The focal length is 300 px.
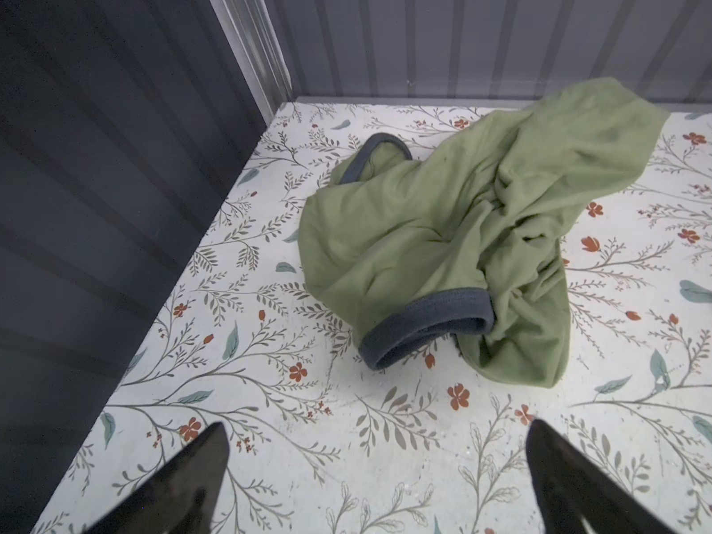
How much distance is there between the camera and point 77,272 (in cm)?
27.5

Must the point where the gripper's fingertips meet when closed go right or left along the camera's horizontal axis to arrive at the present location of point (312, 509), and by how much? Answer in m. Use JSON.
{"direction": "left", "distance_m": 0.034}

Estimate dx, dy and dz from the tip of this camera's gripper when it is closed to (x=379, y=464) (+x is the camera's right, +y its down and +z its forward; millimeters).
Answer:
(11, 77, 113)

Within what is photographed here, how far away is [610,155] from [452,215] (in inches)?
4.43

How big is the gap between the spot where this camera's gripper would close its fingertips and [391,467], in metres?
0.137

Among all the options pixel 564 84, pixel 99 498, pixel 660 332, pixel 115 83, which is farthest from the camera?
pixel 564 84

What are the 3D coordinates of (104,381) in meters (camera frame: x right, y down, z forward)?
(-0.242, 0.103, 0.308)

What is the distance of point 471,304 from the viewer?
0.175 metres

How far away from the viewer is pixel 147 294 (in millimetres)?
338

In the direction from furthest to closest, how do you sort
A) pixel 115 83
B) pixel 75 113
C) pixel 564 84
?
pixel 564 84
pixel 115 83
pixel 75 113

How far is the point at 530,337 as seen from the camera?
7.61 inches

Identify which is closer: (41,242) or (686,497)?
(686,497)

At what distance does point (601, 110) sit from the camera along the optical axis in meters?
0.206

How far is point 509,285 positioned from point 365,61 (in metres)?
0.373

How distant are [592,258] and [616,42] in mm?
253

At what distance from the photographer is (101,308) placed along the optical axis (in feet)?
0.972

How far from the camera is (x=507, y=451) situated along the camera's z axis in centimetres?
19.6

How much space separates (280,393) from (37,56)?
292 millimetres

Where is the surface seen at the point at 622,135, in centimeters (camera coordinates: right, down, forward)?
(18.4, -8.5, 19.4)

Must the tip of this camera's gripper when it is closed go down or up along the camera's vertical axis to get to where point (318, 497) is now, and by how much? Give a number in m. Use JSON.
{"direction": "down", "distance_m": 0.095}

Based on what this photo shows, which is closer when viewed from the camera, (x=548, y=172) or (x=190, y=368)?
(x=548, y=172)

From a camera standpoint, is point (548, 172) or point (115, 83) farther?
point (115, 83)

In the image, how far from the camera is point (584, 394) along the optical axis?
7.95 inches

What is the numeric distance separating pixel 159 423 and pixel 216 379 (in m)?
0.050

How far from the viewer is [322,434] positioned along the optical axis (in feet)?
0.733

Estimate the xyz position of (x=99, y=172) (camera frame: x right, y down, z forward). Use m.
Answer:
(-0.225, -0.078, 0.281)

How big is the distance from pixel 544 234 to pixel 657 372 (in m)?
0.124
